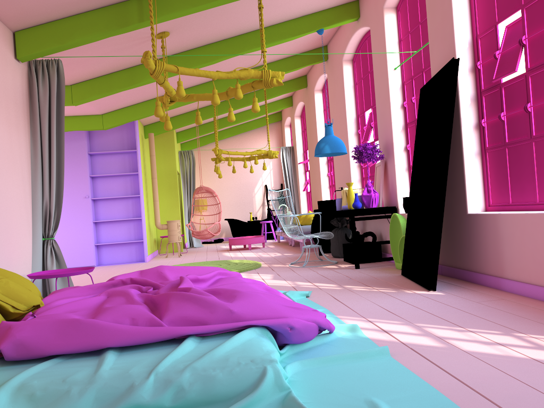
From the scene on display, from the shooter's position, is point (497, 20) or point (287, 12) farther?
point (287, 12)

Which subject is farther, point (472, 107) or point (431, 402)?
point (472, 107)

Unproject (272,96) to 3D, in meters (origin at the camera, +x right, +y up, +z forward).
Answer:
(0.02, 2.74, 11.40)

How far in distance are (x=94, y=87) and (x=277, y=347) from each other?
5.63 meters

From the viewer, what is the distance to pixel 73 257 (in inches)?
376

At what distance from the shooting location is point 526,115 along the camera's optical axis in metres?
4.14

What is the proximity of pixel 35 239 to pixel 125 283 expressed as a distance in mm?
2167

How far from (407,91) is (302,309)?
4521 mm

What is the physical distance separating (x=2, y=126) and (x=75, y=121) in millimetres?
4579

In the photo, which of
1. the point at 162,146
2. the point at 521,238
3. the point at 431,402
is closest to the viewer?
the point at 431,402

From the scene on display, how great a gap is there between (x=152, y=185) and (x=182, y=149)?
4.77 meters

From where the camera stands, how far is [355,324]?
3287 mm

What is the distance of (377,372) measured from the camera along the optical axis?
2.45 metres

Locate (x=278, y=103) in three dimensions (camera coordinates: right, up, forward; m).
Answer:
(0.17, 3.03, 13.46)

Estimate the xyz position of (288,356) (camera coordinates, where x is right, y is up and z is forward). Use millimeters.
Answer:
(97, -881, 2817)

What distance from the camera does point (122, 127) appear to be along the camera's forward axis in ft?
32.7

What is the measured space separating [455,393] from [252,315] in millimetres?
1089

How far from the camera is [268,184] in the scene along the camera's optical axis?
15619 mm

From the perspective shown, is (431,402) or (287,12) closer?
(431,402)

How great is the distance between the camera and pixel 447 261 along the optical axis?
5296mm

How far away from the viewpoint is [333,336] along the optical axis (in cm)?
314

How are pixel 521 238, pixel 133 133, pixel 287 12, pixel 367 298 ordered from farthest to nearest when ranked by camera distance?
pixel 133 133 → pixel 287 12 → pixel 367 298 → pixel 521 238

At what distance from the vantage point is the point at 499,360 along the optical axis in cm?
249
